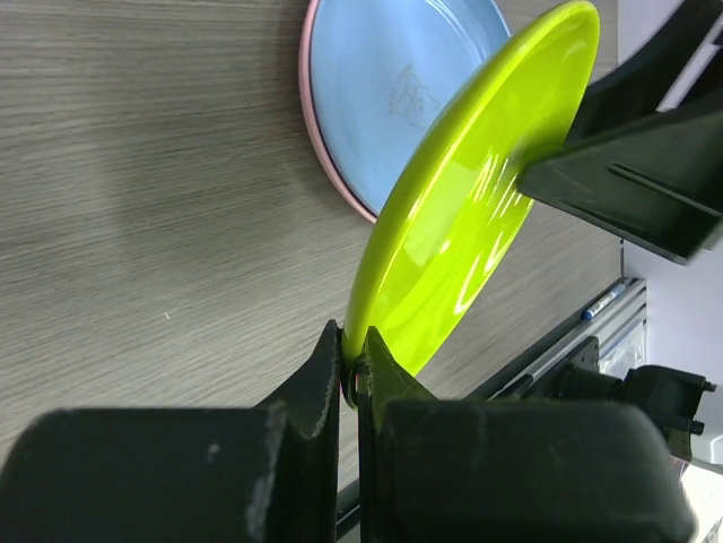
Which has the larger distance to the camera, point column 259, row 156 or point column 127, row 205? Tell me briefly.
Point column 259, row 156 is deeper.
depth from camera for point column 76, row 23
Tell me briefly.
It's about 8 inches away.
Tell me how far it is between point column 76, row 23 and point column 37, row 372. Tell me briefly.
Estimated: 6 inches.
